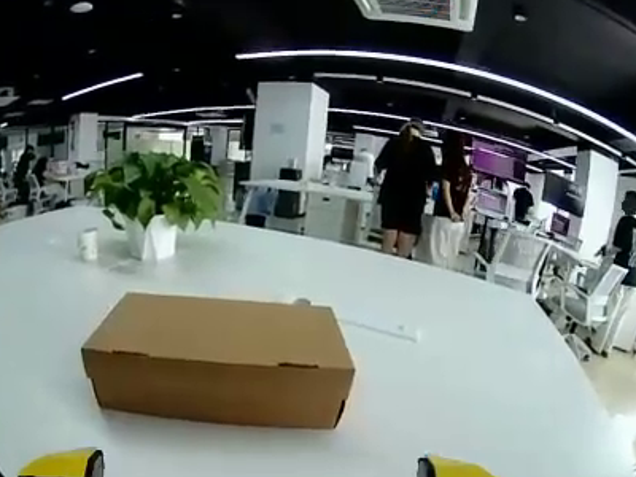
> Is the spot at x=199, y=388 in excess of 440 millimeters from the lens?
No.
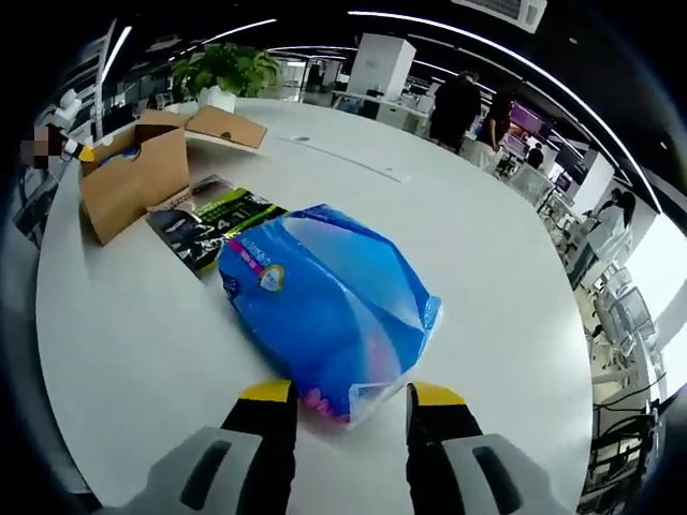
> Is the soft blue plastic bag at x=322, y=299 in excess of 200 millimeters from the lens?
No.
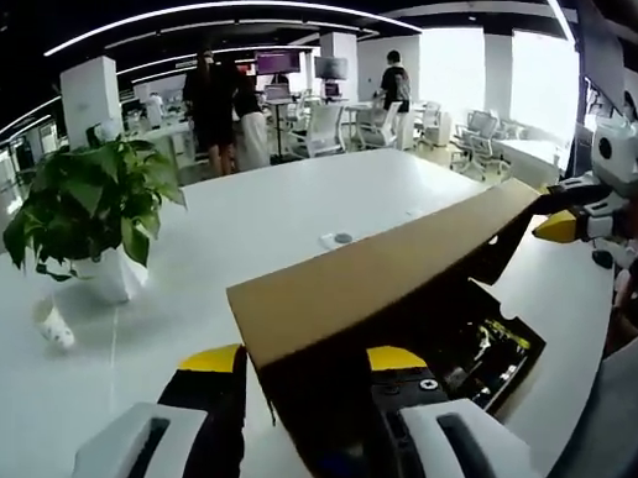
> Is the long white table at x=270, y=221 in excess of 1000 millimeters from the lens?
No.
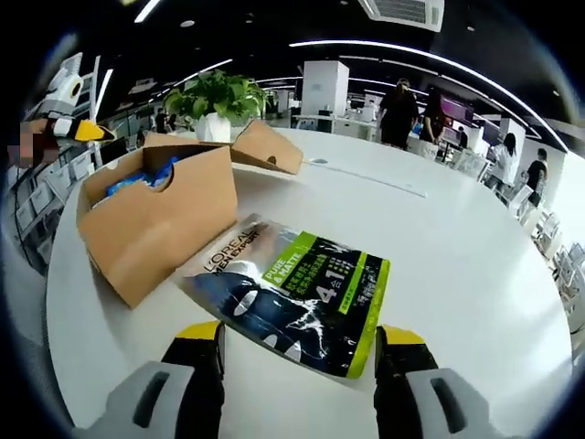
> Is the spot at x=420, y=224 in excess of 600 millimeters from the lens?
No.
